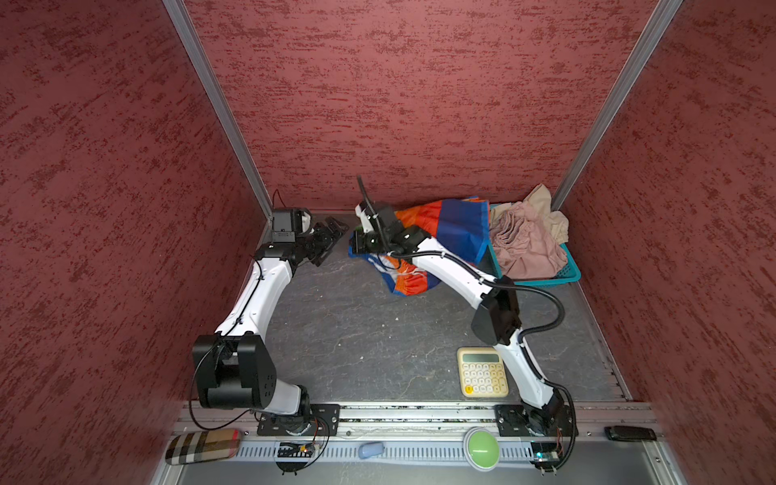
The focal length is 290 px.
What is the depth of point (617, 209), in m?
0.908
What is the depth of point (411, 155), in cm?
106.2
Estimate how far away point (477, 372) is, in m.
0.809
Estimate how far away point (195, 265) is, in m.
0.810
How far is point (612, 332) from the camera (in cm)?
91.8
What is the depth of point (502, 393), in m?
0.786
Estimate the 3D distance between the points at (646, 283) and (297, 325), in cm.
101.4
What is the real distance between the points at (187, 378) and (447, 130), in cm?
106.5
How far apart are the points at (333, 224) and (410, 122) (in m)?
0.452
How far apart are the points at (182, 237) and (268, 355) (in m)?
0.503
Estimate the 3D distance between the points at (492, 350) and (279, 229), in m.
0.682
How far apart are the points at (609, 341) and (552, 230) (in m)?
0.395
